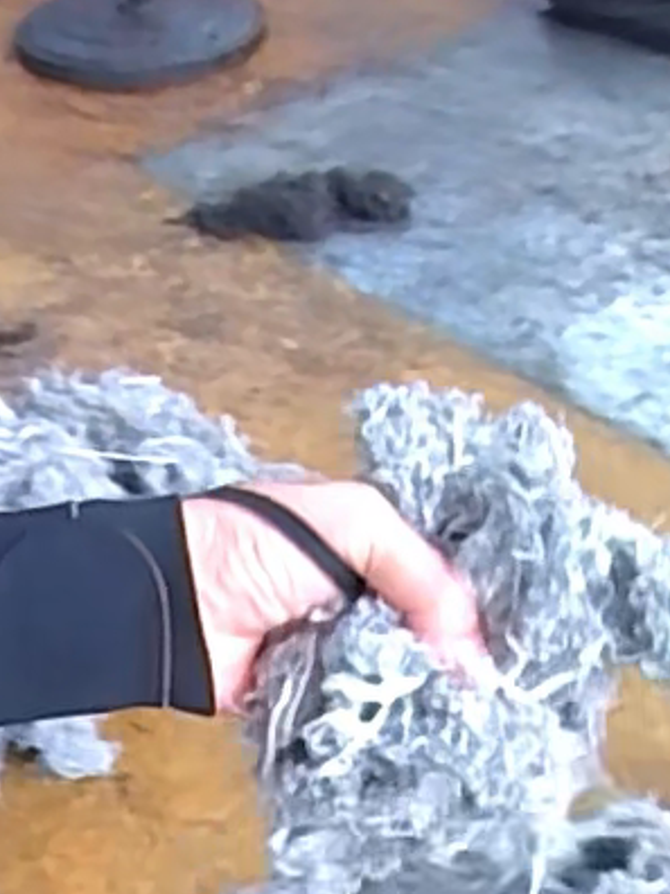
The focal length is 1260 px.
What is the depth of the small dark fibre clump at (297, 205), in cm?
158.6
